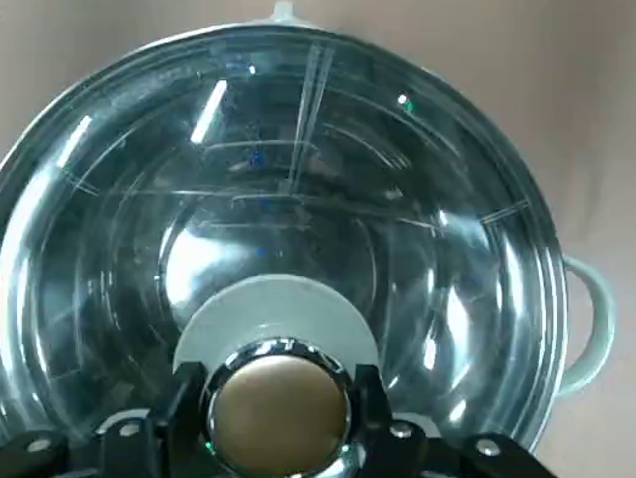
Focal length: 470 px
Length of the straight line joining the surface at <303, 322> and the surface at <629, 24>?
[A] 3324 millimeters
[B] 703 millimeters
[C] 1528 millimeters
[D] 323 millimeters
D
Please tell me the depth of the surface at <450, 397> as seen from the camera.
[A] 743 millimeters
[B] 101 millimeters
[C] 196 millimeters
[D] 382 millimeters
C
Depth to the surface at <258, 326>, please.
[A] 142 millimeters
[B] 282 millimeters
A
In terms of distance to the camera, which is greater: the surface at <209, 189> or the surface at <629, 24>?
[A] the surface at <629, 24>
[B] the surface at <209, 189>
A
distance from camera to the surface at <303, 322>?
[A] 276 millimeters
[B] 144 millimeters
B
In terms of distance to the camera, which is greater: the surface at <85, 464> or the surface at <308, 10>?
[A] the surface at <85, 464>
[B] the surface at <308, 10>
B
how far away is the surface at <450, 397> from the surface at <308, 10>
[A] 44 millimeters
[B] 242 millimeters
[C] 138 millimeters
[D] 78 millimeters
B
